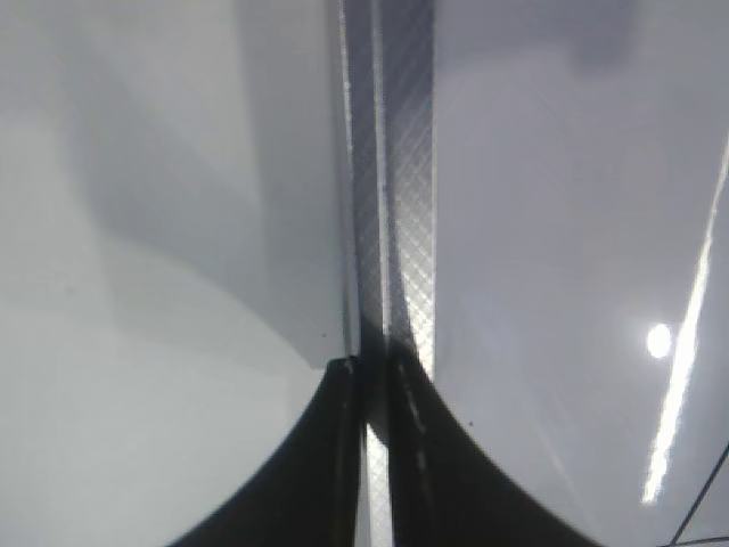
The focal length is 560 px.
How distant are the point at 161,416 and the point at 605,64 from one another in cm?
12.0

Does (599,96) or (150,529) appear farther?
(150,529)

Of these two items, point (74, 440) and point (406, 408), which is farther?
point (74, 440)

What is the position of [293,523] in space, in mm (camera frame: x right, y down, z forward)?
(-8, 31, 64)

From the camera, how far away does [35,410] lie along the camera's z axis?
0.126 m

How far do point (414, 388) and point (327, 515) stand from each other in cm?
3.7

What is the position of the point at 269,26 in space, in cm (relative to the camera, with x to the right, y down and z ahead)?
(-1.7, -4.0, 9.9)

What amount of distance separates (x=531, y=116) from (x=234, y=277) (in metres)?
0.068

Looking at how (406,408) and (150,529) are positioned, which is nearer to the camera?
(406,408)

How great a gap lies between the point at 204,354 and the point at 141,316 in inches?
0.62

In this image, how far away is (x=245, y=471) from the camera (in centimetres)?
14.1

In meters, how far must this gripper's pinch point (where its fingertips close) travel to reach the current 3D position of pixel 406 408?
0.027

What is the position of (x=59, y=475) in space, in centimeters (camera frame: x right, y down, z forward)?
(-7.2, 5.2, 13.4)

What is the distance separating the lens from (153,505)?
14.2cm

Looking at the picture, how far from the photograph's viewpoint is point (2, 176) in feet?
0.339

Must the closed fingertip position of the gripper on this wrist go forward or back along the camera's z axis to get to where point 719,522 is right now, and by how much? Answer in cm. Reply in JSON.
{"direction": "forward", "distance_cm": 5.3}

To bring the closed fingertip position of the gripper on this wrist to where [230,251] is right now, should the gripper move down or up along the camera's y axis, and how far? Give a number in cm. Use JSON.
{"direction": "up", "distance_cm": 3.6}

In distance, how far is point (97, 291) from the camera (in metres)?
0.116

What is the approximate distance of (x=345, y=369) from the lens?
0.358ft

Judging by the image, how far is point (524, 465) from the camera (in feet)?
0.472

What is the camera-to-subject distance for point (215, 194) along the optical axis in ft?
0.362

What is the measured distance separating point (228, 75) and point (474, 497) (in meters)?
0.080

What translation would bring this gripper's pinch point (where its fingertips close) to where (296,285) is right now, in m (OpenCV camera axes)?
(-0.018, -0.029, 0.002)

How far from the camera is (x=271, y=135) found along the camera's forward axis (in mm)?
107
